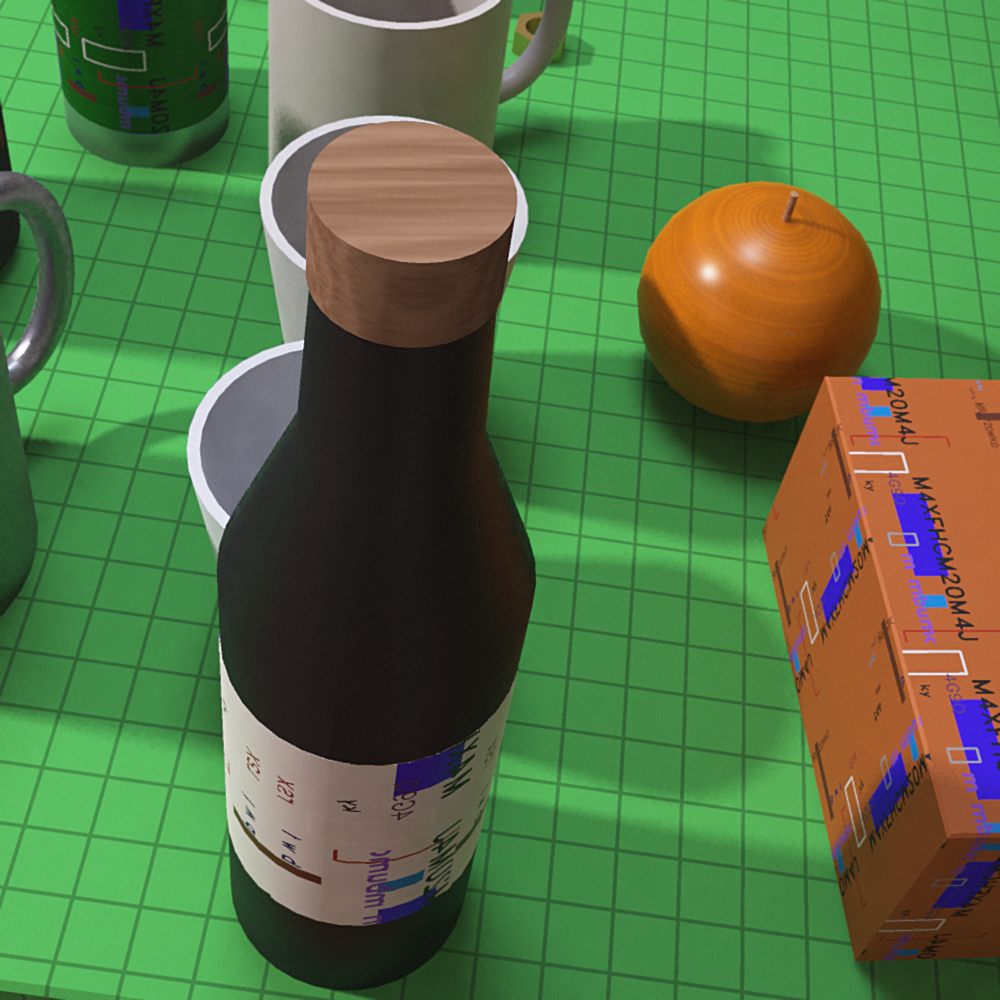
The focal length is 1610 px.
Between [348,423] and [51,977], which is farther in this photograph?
[51,977]

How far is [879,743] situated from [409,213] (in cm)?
22.4

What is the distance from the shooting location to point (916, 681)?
1.244 feet

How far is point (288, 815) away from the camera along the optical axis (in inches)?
12.84

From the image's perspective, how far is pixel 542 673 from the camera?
0.46 m

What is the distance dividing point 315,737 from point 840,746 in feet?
0.58

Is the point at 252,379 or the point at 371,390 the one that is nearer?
the point at 371,390

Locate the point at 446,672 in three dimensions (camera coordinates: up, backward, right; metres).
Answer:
(-0.031, -0.285, -0.009)

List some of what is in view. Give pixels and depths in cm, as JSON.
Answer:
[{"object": "bottle", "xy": [376, 573], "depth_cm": 26.9}]

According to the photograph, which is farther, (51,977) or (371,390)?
(51,977)

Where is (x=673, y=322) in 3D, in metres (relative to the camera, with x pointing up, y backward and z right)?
(0.053, -0.484, 0.052)

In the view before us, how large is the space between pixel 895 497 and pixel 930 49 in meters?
0.32

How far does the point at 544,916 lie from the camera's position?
0.41 metres

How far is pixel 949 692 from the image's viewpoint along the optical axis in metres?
0.38

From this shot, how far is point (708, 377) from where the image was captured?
485 mm

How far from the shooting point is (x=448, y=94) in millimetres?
505

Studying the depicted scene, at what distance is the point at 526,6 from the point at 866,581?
33.6 cm

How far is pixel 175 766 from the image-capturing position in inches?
16.69
